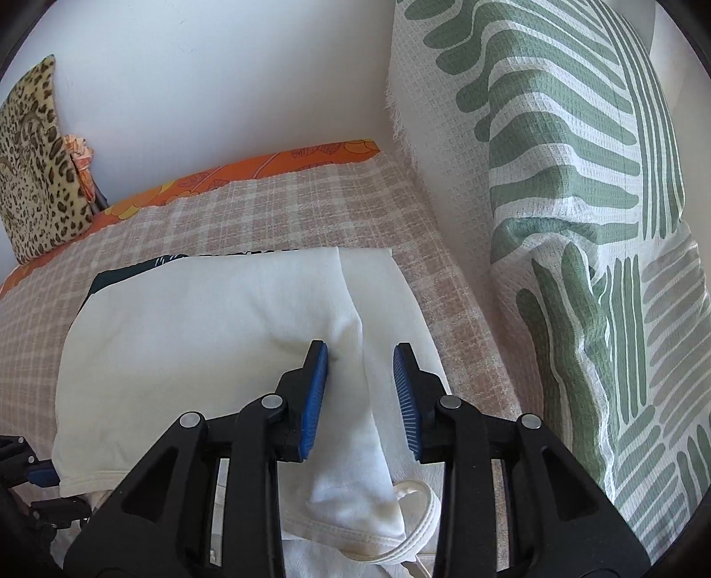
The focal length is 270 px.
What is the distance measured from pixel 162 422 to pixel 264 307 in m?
0.077

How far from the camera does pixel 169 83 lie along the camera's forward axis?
25.3cm

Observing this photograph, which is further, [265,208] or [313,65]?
[313,65]

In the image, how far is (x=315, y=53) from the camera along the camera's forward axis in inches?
11.39

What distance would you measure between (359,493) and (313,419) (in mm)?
38

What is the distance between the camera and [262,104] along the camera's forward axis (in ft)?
1.100

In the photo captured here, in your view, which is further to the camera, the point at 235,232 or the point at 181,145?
the point at 181,145

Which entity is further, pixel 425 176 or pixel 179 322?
pixel 425 176

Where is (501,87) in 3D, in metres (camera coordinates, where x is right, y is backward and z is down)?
(0.129, -0.174, -0.172)

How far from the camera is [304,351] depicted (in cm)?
12.1

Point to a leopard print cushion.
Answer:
(33,165)

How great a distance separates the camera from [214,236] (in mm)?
246

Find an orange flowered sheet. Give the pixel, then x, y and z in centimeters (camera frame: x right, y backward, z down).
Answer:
(285, 162), at (-9.6, -33.1, -15.5)

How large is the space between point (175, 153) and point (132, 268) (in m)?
0.309

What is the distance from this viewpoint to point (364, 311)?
150 mm

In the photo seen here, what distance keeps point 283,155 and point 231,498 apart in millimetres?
383

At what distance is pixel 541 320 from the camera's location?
20.2 cm

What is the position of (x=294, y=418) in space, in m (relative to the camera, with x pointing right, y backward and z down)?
(-0.019, -0.073, 0.041)

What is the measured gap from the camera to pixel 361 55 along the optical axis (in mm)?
303
